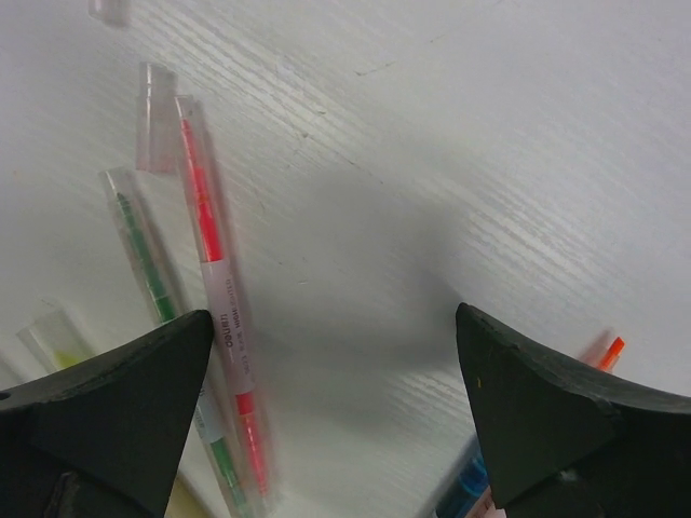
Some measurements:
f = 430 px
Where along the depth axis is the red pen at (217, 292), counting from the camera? 146 millimetres
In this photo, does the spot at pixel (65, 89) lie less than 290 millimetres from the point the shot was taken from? yes
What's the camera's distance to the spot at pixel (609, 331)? 149 millimetres
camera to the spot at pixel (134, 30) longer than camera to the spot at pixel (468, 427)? no
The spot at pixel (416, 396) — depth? 156 millimetres
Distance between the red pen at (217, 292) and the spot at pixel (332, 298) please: 39 millimetres
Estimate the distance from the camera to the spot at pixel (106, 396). 84 millimetres
